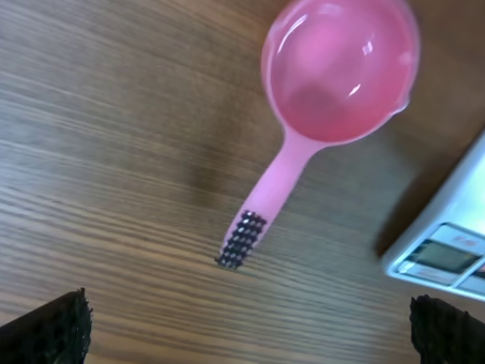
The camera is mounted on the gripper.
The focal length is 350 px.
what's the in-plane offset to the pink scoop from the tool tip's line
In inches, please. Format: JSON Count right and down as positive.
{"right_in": 1.7, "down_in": -2.4}
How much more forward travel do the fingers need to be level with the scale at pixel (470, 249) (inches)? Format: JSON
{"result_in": 5.7}
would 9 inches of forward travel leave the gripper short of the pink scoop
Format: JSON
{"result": false}
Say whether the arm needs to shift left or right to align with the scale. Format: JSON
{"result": "right"}
